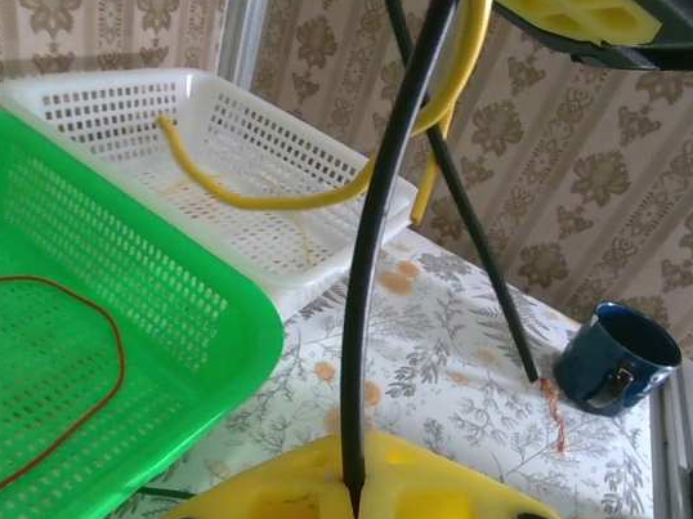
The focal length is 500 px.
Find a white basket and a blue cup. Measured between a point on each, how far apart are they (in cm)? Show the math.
White basket: at (262, 152), depth ~ 60.3 cm
Blue cup: at (622, 353), depth ~ 45.6 cm
Gap across the image ~ 41.7 cm
Depth gap = 60.3 - 45.6 = 14.7 cm
Distance = sqrt(gap across the image**2 + depth gap**2) = sqrt(41.7**2 + 14.7**2) = 44.2 cm
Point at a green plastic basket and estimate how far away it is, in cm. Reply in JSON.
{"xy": [25, 358], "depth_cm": 35.1}
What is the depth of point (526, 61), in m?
0.591
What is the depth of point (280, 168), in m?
0.597
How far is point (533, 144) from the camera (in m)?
0.626
